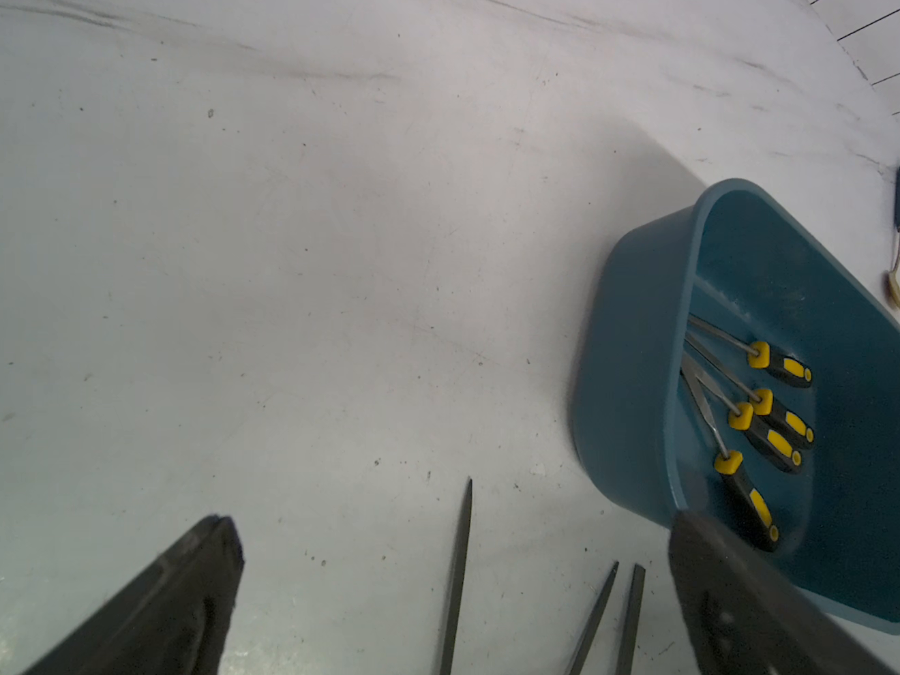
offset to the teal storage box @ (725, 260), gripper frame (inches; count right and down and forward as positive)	[6.7, 1.2, 7.3]
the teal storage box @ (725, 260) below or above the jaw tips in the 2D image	above
